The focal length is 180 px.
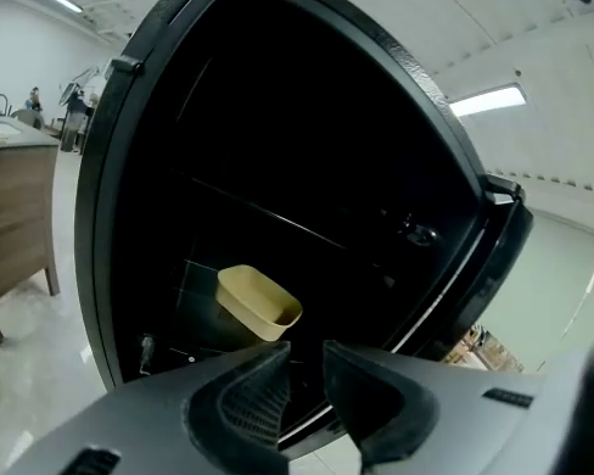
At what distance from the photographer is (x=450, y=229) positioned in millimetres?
195

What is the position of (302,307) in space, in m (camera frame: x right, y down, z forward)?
(0.011, 0.143, 0.357)

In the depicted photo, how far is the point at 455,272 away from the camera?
180 millimetres

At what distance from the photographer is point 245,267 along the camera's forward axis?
1.291ft

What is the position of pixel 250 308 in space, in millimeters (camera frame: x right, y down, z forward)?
(-79, 119, 289)

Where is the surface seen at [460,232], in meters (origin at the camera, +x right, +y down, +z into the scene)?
(0.205, -0.011, 0.185)

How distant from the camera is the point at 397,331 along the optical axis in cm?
21.3

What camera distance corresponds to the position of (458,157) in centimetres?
13.4

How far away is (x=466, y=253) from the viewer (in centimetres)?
17.5

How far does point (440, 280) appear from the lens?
0.19 meters

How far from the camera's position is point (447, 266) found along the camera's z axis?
18.9cm

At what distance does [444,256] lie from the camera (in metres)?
0.20
